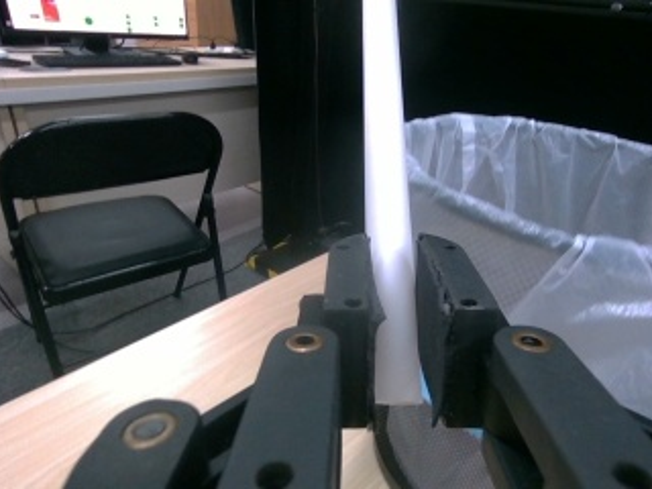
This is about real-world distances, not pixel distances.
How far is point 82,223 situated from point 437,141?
1.117m

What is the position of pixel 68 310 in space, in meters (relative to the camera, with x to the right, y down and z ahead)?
(-0.852, 0.219, 1.508)

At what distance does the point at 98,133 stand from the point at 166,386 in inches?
24.15

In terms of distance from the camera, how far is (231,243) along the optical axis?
2.039 metres

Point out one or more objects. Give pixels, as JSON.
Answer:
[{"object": "computer monitor", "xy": [98, 17]}]

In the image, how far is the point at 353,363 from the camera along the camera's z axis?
0.257 ft

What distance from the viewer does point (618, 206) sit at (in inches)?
13.56

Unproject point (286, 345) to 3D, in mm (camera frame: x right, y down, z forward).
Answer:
(-6, 16, 71)

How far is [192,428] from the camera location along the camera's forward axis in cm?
5.7

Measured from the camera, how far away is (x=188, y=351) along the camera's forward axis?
0.484m

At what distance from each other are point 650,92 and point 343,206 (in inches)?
44.11

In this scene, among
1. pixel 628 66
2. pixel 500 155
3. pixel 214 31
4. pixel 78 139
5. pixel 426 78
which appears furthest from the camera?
pixel 214 31

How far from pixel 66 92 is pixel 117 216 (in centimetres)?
41.7

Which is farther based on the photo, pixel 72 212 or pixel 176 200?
pixel 176 200

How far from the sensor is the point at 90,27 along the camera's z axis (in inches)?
61.24

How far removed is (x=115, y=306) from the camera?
1.543 meters

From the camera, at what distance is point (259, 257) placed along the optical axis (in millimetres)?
1859

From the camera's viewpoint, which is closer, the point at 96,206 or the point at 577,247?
the point at 577,247
